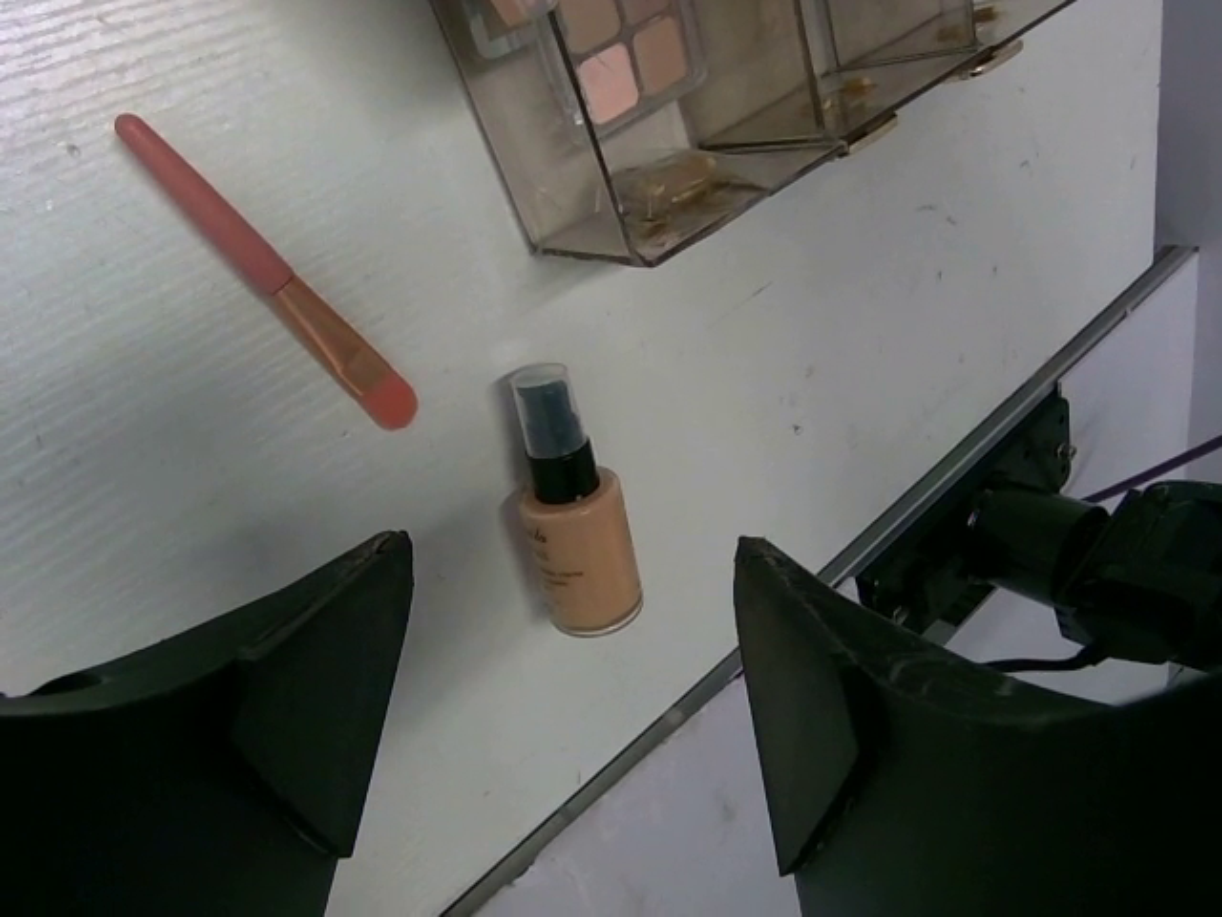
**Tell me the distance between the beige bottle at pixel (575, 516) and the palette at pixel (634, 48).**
5.8 inches.

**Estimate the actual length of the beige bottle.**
3.8 inches.

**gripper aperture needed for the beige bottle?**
1.4 inches.

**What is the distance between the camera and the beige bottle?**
9.8 inches.

